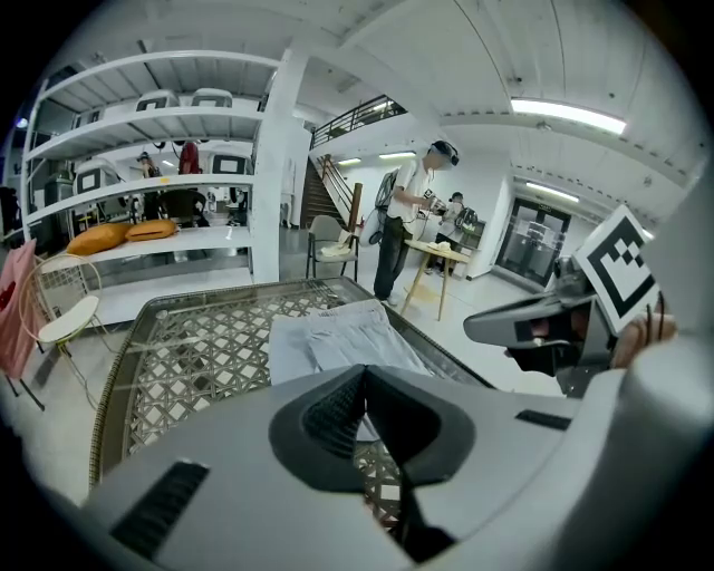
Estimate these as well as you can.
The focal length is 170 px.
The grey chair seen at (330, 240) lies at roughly 1.7 metres from the camera.
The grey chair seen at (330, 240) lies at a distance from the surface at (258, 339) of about 1.5 metres.
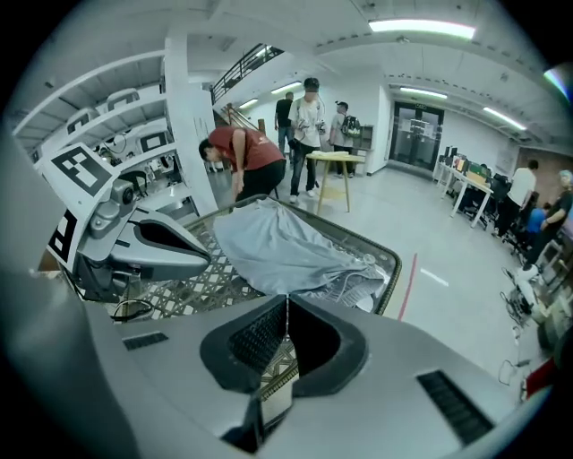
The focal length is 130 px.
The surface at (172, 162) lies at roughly 1.2 metres from the camera.
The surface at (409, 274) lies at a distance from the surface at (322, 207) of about 1.3 metres.
